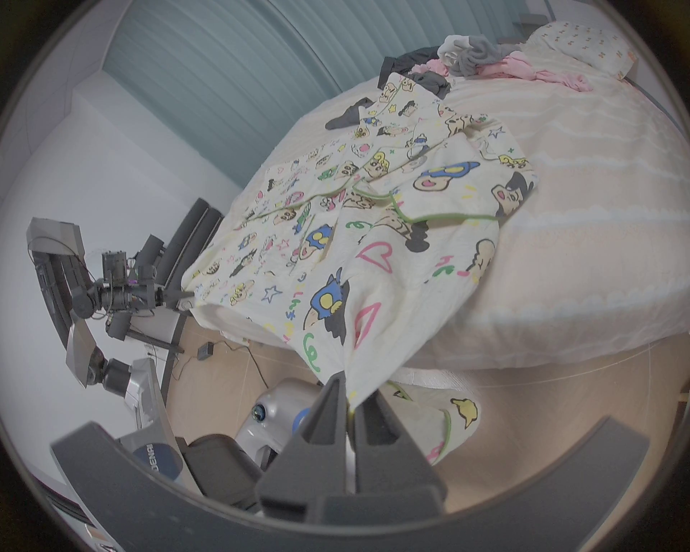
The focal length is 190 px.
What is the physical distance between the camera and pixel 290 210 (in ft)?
0.976

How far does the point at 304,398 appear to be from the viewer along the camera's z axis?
1.155ft

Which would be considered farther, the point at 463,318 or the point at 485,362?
the point at 485,362

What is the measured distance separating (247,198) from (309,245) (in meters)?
0.583

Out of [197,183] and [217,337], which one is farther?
[197,183]

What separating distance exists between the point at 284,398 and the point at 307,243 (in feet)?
1.182

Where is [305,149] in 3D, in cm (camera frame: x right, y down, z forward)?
(-12.5, -40.5, 52.0)

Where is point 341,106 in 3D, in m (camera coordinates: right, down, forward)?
(-0.014, -0.731, 0.629)

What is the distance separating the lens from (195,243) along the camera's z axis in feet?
5.228

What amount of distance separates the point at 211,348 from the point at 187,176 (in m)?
1.847

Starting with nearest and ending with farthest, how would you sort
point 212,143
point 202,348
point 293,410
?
1. point 293,410
2. point 202,348
3. point 212,143

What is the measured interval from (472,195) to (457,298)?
0.069 metres

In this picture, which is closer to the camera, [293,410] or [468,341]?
[468,341]

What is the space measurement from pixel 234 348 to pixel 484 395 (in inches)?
46.24

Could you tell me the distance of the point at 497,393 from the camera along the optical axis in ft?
1.076

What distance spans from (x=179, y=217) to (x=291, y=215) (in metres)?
2.129

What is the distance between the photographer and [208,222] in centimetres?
170.9

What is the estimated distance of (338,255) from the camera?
137mm

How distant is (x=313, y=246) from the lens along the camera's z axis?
186 mm

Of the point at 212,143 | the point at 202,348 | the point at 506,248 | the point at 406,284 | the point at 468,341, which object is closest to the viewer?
the point at 406,284

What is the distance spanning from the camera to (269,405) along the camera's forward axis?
0.355m

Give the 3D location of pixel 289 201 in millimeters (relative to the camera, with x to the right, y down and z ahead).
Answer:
(-98, -135, 313)

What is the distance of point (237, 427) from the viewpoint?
685 millimetres
